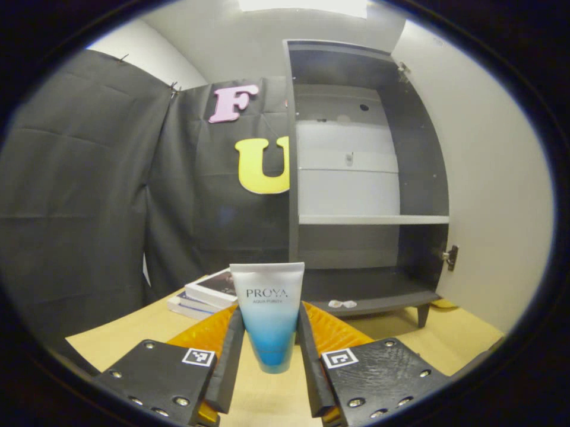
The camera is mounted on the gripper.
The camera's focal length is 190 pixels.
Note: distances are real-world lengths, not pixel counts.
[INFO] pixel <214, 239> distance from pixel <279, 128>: 21.7 cm
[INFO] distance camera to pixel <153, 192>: 25.4 cm
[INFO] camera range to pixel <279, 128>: 27.4 cm
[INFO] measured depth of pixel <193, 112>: 28.3 cm
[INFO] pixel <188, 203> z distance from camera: 25.6 cm
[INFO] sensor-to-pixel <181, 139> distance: 27.1 cm
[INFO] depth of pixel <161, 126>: 27.0 cm
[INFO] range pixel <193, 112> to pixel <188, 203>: 20.6 cm
